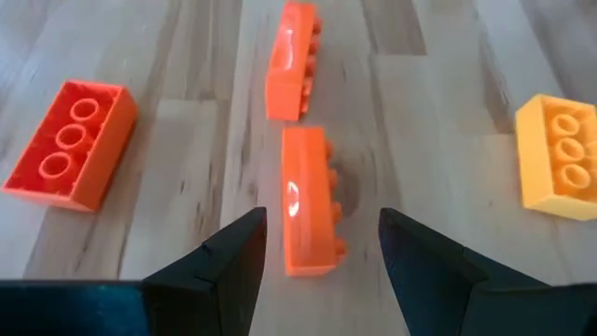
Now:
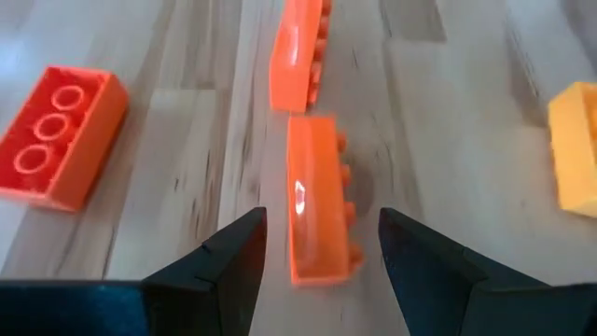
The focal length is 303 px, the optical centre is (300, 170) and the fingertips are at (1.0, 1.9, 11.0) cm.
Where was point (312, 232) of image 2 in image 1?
[305, 228]
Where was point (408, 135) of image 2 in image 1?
[390, 142]
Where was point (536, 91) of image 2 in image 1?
[506, 101]
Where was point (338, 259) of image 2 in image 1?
[326, 252]
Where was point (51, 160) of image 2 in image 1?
[72, 166]
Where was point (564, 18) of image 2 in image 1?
[533, 33]
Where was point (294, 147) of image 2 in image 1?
[288, 154]
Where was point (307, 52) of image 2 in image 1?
[299, 68]
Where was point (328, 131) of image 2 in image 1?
[318, 139]
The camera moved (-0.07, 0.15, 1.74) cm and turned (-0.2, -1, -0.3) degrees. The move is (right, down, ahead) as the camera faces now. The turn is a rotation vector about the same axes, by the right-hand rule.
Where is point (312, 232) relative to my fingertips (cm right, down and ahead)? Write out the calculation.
In image 1: (305, 228)
Lens distortion: small
With the camera's turn undone = (305, 228) rotated by (0.2, 1, 0.3) degrees = (310, 227)
Disparity in y = 227 - 232 = -5 px, too small to triangulate
Estimated depth: about 10.8 cm
Right of the camera = (x - centre x) * depth / focal length = (312 - 300) * 10.8 / 303 = 0.4 cm
Down from the camera = (y - centre y) * depth / focal length = (232 - 170) * 10.8 / 303 = 2.2 cm
Offset = (right, down, depth) - fingertips = (0.4, 2.2, 10.8) - (1.0, 1.9, 11.0) = (-0.6, 0.3, -0.2) cm
Between the fingers? yes
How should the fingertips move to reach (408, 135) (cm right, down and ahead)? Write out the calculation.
In image 1: (390, 142)
Lens distortion: small
With the camera's turn undone = (390, 142) rotated by (0.2, 1, 0.3) degrees = (396, 141)
Disparity in x = 396 - 408 = -12 px
Pixels from centre = 396 - 300 = 96 px
Depth = (focal length * move right - pixels from centre * move ahead) / disparity = (303 * (-0.07) - 96 * 1.74) / (-12) = (-21.21 - 167.04) / (-12) = -188.25 / (-12) = 15.7 cm
Right of the camera = (x - centre x) * depth / focal length = (408 - 300) * 15.7 / 303 = 5.6 cm
Down from the camera = (y - centre y) * depth / focal length = (135 - 170) * 15.7 / 303 = -1.8 cm
Offset = (right, down, depth) - fingertips = (5.6, -1.8, 15.7) - (1.0, 1.9, 11.0) = (4.6, -3.7, 4.7) cm
Between the fingers? no
